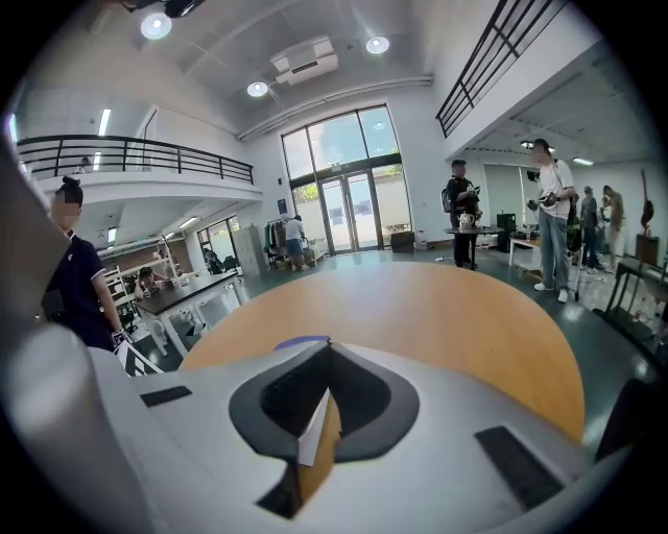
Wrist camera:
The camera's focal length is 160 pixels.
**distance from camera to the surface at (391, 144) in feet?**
Roughly 10.9 feet from the viewpoint.

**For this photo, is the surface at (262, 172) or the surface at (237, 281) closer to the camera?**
the surface at (237, 281)

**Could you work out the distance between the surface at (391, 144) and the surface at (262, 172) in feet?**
My estimate is 12.3 feet.

